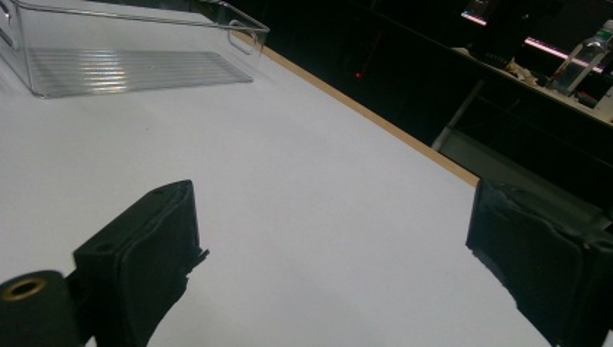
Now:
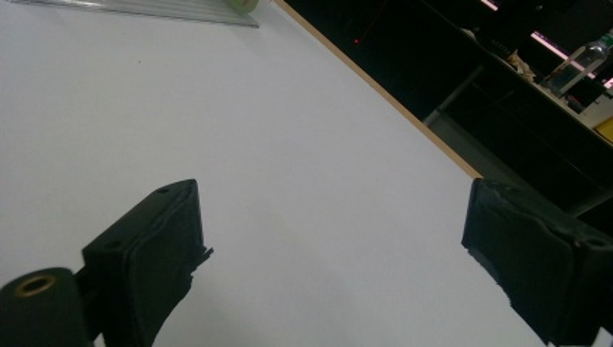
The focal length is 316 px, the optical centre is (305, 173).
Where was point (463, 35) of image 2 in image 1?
[455, 54]
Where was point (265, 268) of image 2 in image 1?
[265, 293]
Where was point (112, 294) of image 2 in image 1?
on the gripper
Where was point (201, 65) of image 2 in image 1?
[201, 123]
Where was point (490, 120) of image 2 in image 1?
[504, 129]
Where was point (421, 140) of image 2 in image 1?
[419, 159]
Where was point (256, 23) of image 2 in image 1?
[250, 78]
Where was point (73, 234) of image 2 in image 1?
hidden
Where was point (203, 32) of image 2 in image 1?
[202, 94]
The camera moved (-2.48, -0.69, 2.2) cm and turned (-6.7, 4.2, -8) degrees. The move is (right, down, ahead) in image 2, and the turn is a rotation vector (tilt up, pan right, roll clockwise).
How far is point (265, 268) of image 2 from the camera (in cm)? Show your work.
Same point in image 1: (265, 293)
Lens distortion: small
With the camera's turn undone = (265, 293) rotated by (6.7, -4.2, 8) degrees = (230, 246)
Disparity in x = 230 - 265 = -35 px
Pixels from centre = 230 - 305 = -75 px
Depth = (focal length * move right - pixels from centre * move ahead) / disparity = (316 * (-2.48) - (-75) * 2.2) / (-35) = (-783.68 - (-165)) / (-35) = -618.68 / (-35) = 17.7 cm
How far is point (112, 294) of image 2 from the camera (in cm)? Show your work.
Same point in image 1: it moves with the camera, so can't triangulate
Depth by eye: about 5.9 cm
